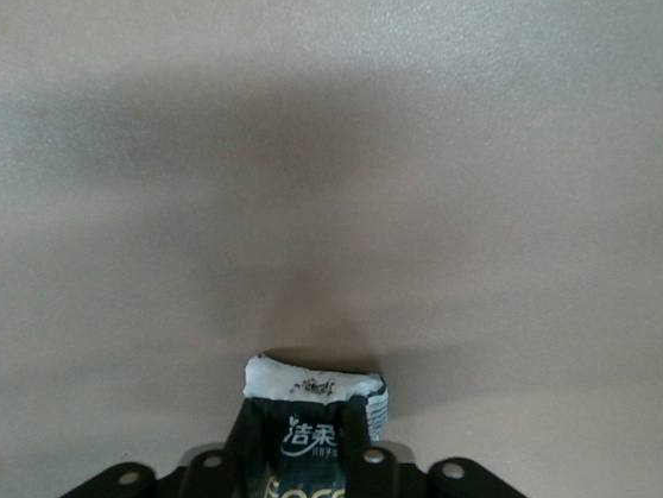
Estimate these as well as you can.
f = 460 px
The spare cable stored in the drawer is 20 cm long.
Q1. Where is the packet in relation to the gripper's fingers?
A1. The packet is between the two gripper fingers.

Q2. Which of the two, the dark wrapper at column 308, row 443 or point column 130, row 417, is further from the camera?
A2. point column 130, row 417

Q3. Depth reading at point column 307, row 125? Use cm.
A3. 14 centimeters

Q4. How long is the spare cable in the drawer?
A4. The spare cable is 20 cm long.

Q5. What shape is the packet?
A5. The packet is roughly rectangular.

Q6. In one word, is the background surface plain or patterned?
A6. Plain

